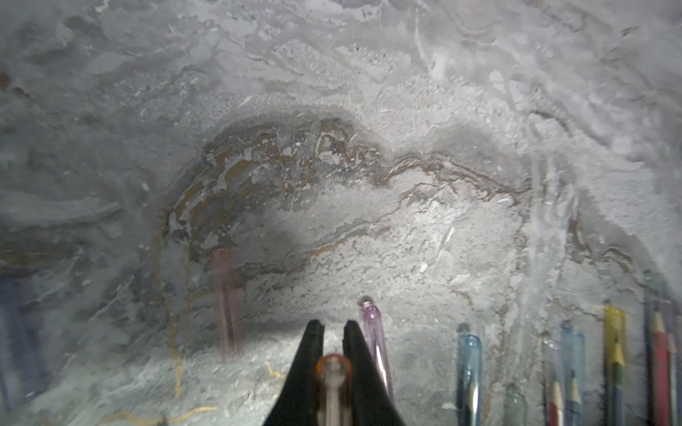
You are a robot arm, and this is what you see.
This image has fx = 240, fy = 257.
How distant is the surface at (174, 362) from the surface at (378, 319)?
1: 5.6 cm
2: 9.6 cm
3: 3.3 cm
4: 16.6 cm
2
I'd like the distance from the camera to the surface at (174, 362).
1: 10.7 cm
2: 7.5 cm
1
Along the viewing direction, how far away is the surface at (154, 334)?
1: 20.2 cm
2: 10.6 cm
2
